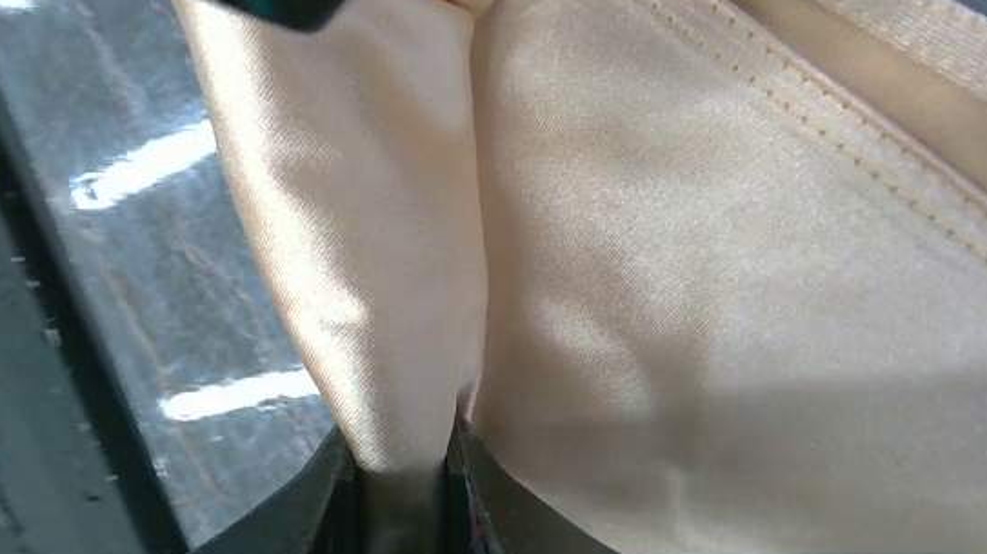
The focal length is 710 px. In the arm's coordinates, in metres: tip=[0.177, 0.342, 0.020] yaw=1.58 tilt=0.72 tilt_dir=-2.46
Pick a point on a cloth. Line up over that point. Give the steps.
Cloth: at (626, 180)
Where the gripper would land: (426, 418)
Offset right in the image ~ 0.039 m
Offset up in the image ~ 0.053 m
Image right, in the arm's axes = (cos(yaw), sin(yaw)) = (cos(1.58), sin(1.58)) = (-0.009, 1.000)
Image up, in the arm's axes = (-sin(yaw), cos(yaw)) = (-1.000, -0.009)
Move = offset right * image right + offset up * image up = 0.039 * (-0.009, 1.000) + 0.053 * (-1.000, -0.009) = (-0.053, 0.039) m
New position = tip + move = (0.177, 0.342) + (-0.053, 0.039) = (0.124, 0.381) m
Length of the move = sqrt((-0.053)**2 + 0.039**2) = 0.066 m
Lined up already (within 0.02 m)? 0.066 >= 0.02, so no
